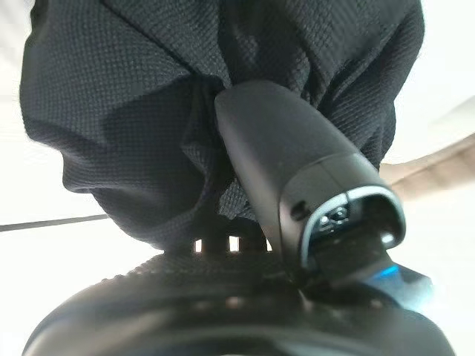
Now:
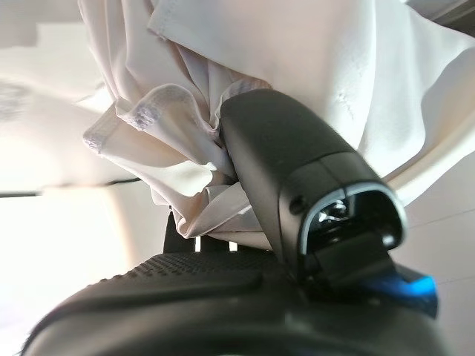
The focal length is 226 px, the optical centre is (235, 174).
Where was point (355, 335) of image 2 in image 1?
on the gripper
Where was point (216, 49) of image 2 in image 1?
out of view
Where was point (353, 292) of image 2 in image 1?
on the gripper
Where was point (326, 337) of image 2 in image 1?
on the gripper
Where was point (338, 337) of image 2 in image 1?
on the gripper
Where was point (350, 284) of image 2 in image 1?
on the gripper
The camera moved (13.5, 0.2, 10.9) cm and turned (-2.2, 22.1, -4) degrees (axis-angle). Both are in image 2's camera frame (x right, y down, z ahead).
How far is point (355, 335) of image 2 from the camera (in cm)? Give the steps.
Same point in image 1: it moves with the camera, so can't triangulate
Depth: about 3.9 cm
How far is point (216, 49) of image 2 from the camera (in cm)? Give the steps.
Same point in image 1: out of view, so can't triangulate
Depth: about 9.4 cm
